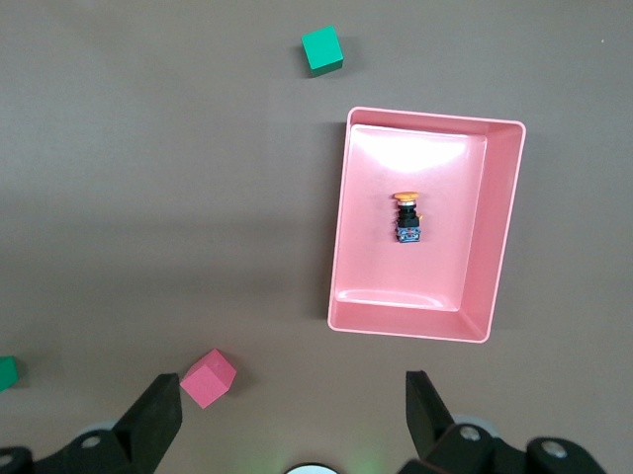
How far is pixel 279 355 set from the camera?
693 millimetres

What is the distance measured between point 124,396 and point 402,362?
526mm

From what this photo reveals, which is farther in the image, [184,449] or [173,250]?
[184,449]

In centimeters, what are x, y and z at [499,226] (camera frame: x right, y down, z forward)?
(26.8, -1.8, 56.3)

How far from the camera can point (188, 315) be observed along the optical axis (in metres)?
0.684

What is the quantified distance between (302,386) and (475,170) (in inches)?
19.13

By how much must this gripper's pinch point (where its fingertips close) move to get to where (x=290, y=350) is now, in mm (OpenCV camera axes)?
(-41, 142, 527)

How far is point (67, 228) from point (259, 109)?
395 mm

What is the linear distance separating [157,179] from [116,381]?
39.3 centimetres

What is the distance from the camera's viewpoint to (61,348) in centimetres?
70.4

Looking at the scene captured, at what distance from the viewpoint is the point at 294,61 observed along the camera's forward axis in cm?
59.9

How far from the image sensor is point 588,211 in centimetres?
62.8

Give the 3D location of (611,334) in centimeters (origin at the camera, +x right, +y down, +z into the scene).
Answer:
(51.5, 16.9, 66.6)

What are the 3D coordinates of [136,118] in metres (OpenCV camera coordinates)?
(-0.298, -0.198, 0.622)

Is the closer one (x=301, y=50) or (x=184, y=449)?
(x=301, y=50)

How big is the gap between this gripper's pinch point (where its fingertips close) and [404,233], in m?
0.486

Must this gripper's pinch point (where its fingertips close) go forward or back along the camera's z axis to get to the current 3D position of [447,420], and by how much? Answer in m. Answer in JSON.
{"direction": "back", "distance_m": 0.049}

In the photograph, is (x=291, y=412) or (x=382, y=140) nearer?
(x=382, y=140)

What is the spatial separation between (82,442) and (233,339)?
1.997 ft

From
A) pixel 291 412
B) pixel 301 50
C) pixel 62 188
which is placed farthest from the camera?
pixel 291 412

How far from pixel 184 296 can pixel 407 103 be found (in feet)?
1.644

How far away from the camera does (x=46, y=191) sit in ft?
2.129

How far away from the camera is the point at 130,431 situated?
113 millimetres

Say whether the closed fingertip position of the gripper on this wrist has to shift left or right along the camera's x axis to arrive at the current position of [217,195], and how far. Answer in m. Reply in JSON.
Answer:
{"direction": "left", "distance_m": 0.160}

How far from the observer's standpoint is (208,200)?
25.37 inches

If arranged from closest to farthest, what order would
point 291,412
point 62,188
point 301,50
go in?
point 301,50, point 62,188, point 291,412

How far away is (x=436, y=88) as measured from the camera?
1.969 feet
